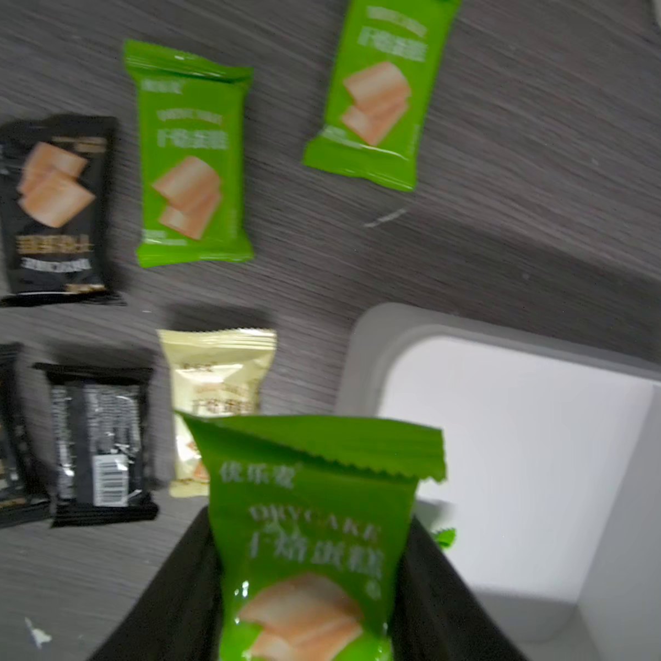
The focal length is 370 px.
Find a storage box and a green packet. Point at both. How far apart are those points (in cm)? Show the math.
Storage box: at (614, 462), depth: about 22.0 cm
Green packet: at (191, 92), depth: about 15.4 cm
Offset in the image plane: about 28.8 cm
Depth offset = 22.0 - 15.4 = 6.6 cm
Total distance = sqrt(offset in the image plane^2 + depth offset^2) = sqrt(28.8^2 + 6.6^2) = 29.5 cm
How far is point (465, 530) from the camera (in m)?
0.216
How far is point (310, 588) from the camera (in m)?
0.071
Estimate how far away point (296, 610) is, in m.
0.071
